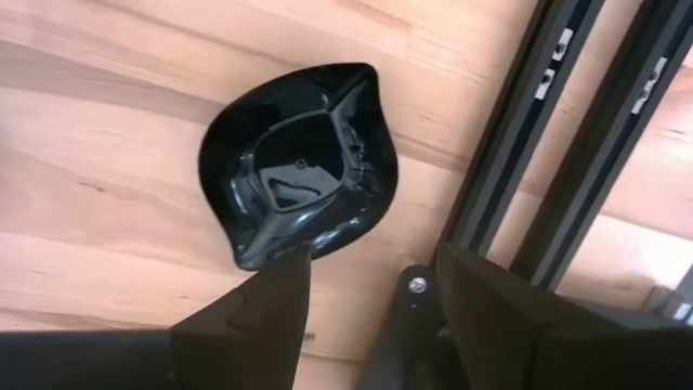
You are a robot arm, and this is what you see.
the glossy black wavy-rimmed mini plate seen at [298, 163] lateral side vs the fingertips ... left
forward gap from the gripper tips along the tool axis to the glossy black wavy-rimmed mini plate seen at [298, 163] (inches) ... 2.3
